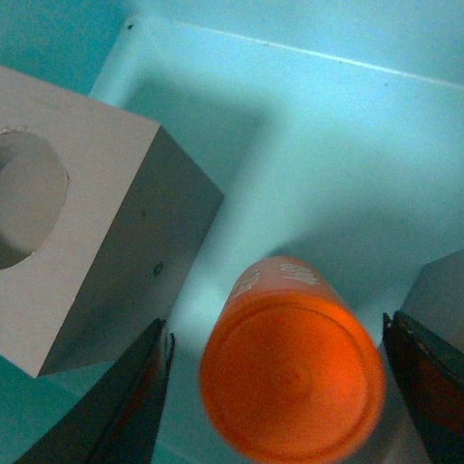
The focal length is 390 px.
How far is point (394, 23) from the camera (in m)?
0.170
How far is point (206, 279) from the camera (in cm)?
19.7
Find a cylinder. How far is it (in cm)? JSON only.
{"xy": [292, 371], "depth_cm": 9.0}
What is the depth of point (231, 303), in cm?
10.0
